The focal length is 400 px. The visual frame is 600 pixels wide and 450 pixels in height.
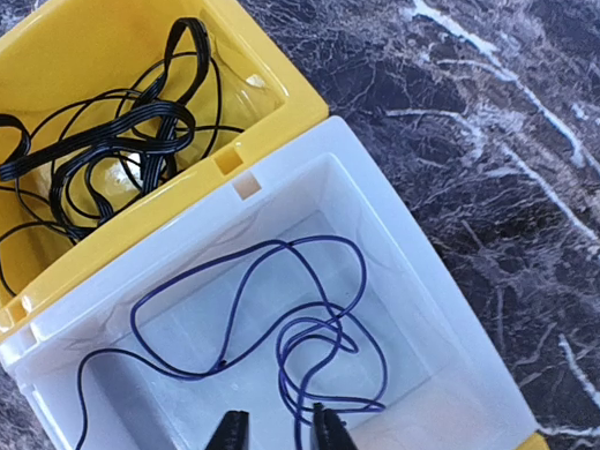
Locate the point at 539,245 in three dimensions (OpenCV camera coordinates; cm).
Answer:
(12.9, 1.1, 18.7)

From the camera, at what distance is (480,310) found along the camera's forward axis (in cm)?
18.2

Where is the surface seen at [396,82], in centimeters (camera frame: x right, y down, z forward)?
(5.3, -7.7, 20.2)

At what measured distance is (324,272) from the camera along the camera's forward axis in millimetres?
183

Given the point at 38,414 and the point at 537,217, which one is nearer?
the point at 38,414

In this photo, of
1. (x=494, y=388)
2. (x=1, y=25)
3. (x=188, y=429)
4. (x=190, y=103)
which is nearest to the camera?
(x=494, y=388)

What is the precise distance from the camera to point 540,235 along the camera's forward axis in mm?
188

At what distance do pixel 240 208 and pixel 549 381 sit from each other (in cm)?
18.9

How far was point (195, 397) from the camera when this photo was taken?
6.88 inches

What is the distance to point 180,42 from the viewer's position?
188 mm

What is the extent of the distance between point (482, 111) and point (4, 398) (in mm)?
327

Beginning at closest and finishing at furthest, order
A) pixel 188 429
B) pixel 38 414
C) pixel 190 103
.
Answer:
pixel 38 414
pixel 188 429
pixel 190 103

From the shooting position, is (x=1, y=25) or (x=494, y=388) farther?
(x=1, y=25)

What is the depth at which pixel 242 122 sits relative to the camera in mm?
195

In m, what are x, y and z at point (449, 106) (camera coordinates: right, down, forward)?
(0.082, -0.064, 0.200)

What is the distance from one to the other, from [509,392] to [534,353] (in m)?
0.100

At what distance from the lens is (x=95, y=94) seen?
18.7cm

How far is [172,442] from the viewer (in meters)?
0.171

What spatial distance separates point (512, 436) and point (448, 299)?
51mm

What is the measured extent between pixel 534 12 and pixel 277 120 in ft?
0.737

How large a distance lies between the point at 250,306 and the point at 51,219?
0.121m

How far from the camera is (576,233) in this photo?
0.188m
